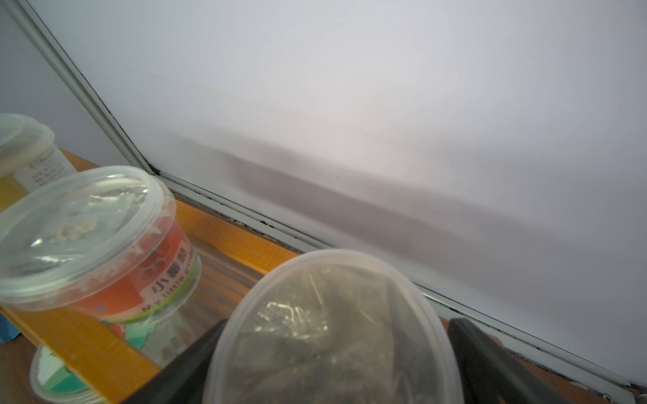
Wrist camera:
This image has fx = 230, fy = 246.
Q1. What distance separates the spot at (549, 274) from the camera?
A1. roughly 27.2 cm

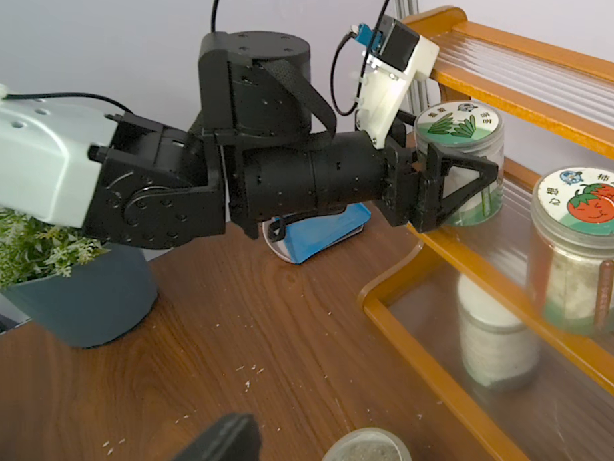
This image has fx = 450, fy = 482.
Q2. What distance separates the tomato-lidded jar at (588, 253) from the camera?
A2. roughly 25.9 cm

